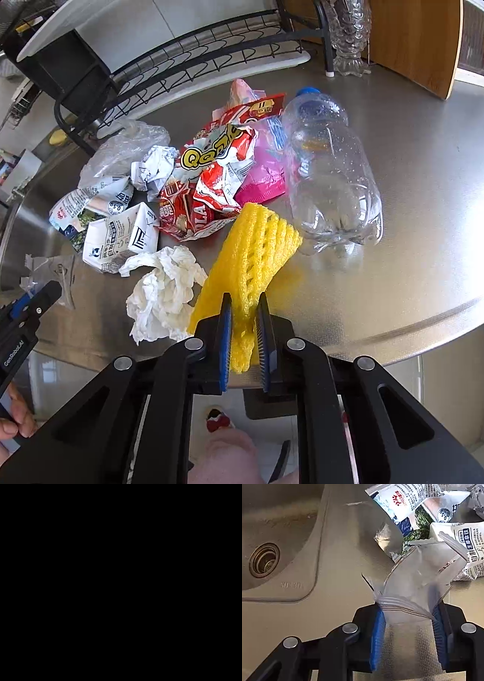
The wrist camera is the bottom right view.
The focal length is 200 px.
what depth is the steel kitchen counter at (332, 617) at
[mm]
I'd say 179 millimetres.
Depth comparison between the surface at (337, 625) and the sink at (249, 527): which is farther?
The sink at (249, 527) is further away.
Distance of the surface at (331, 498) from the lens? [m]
Somewhere near 0.246 metres.
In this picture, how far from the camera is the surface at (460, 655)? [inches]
2.5 inches or so.
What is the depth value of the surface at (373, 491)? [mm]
153 millimetres.
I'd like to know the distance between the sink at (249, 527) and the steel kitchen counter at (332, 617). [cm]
It comes to 57.2 centimetres.
